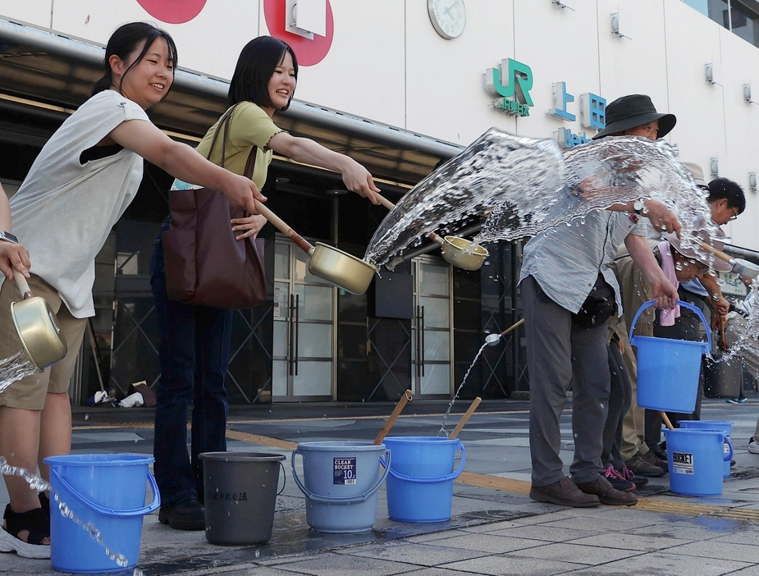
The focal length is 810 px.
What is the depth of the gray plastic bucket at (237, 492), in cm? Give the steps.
Edges: (242, 452), (242, 545)
Physical size: about 32.0 cm
Size in pixels = 545 - 452 = 93 px
Depth = focal length * physical size / size in pixels = 810 * 32.0 / 93 = 278.7 cm
